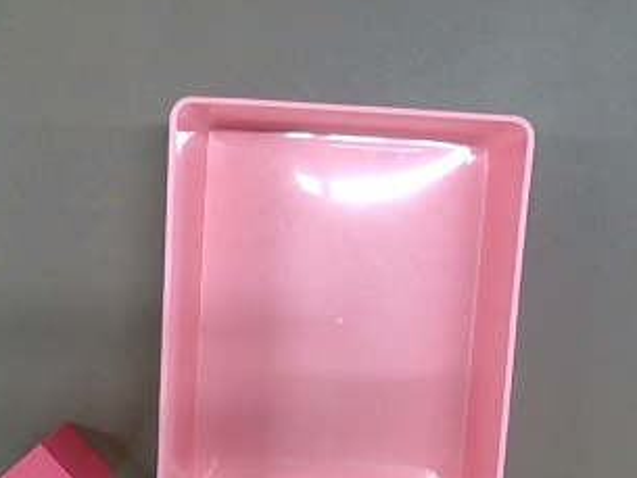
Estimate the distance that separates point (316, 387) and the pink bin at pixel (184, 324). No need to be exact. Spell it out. Twelve centimetres.
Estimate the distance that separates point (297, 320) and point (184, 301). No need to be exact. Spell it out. Ten centimetres.
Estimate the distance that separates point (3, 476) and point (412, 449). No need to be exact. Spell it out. Thirty-two centimetres.
